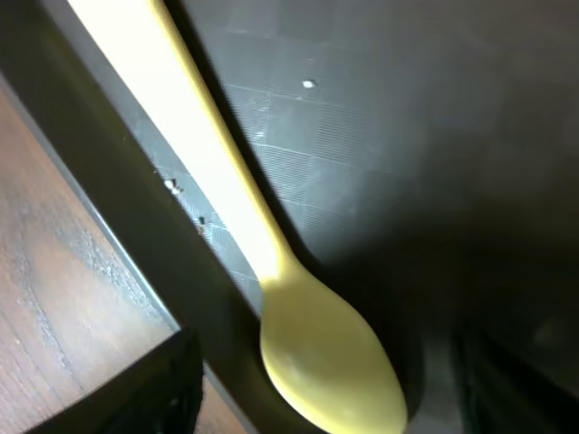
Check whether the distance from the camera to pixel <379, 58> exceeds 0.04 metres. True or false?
True
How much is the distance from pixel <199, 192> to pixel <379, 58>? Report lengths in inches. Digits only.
2.3
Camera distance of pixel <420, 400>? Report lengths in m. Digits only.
0.102
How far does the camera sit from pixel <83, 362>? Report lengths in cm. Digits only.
15.4
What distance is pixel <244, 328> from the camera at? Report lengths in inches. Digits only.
4.6
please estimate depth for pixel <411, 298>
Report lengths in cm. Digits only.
9.4
